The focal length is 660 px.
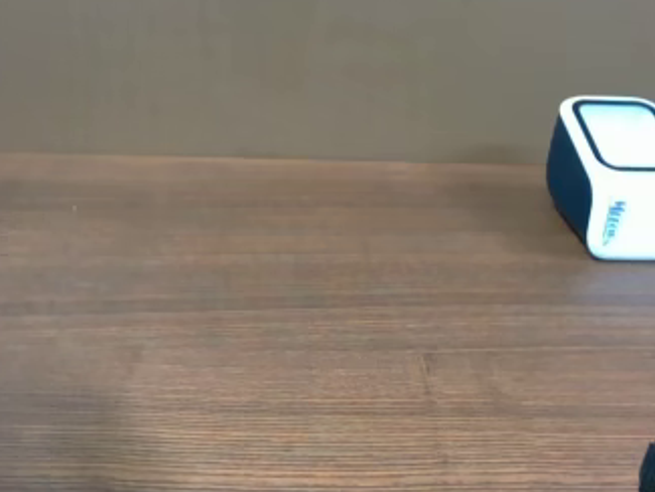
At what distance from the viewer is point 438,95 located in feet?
1.99

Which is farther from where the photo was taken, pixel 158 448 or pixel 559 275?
pixel 559 275

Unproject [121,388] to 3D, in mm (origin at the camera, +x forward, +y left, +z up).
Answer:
(355, 113, -78)

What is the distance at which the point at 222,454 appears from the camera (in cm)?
32.0

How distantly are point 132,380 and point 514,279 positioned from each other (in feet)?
0.88

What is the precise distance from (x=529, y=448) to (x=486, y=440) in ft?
0.07

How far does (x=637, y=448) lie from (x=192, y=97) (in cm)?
45.1

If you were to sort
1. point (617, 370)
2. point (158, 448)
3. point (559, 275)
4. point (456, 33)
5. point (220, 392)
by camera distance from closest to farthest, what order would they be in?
point (158, 448) < point (220, 392) < point (617, 370) < point (559, 275) < point (456, 33)

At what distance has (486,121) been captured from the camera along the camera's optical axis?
62.0 cm

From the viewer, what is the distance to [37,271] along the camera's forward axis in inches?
17.69

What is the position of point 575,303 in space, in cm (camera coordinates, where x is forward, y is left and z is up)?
(44.2, -16.6, -3.8)

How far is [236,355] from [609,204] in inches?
11.15

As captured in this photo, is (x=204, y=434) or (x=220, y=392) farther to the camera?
(x=220, y=392)

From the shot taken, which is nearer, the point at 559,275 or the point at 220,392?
the point at 220,392

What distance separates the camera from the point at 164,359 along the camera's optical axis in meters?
0.38

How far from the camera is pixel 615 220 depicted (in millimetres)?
473

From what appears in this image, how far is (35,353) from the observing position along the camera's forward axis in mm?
377

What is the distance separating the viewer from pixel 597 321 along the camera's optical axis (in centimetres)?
42.8

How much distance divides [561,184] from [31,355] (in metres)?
0.41

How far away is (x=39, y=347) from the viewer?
1.248ft

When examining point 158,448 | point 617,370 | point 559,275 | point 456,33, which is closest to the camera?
point 158,448

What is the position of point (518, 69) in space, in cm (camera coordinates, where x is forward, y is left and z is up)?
(59.5, -17.3, 16.0)

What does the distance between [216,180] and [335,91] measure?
0.14 metres
